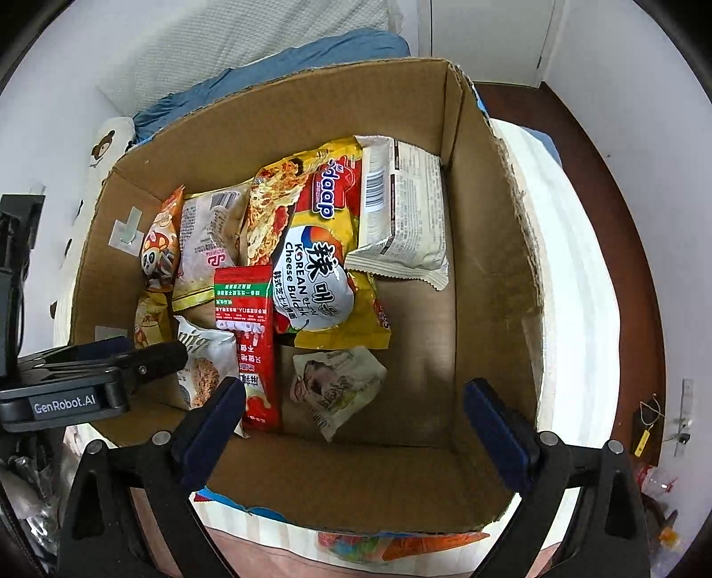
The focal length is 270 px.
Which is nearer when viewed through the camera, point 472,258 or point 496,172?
point 496,172

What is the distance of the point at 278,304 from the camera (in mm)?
205

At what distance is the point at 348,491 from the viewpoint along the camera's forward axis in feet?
0.396

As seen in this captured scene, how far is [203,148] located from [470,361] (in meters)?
0.284

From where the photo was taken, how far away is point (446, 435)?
7.27 inches

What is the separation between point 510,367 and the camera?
0.362 ft

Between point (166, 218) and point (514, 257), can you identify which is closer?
point (514, 257)

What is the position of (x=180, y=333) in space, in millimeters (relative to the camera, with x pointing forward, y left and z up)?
(213, 156, -29)

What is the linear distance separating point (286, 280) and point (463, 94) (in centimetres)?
17.6

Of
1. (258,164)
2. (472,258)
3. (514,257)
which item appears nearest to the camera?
(514,257)

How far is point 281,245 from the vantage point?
0.651 feet

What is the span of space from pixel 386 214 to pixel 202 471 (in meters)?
0.169

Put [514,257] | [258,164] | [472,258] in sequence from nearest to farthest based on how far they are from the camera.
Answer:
[514,257] → [472,258] → [258,164]

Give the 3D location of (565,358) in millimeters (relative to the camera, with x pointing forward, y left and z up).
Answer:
(167, -168, -45)

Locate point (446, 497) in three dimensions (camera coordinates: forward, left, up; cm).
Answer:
(10.9, -4.8, -10.1)

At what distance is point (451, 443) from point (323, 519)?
125 millimetres

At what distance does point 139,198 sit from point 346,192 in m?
0.257

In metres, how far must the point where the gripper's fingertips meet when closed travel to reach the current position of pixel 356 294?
0.071

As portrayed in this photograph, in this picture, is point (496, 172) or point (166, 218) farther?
point (166, 218)

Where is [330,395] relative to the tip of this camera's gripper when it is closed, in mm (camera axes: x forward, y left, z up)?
(53, 17, -28)

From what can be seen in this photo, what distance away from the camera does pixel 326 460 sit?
163 mm

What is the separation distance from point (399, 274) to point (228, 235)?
0.151 m

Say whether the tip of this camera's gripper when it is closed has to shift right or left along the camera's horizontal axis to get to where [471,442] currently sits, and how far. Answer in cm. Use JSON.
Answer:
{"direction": "right", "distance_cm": 7.1}

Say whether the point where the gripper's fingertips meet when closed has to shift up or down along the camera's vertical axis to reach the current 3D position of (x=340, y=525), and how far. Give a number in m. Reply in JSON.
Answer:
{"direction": "down", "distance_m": 0.060}

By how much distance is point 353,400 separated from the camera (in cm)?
18.9

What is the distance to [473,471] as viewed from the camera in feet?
0.411

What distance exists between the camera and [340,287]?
0.604ft
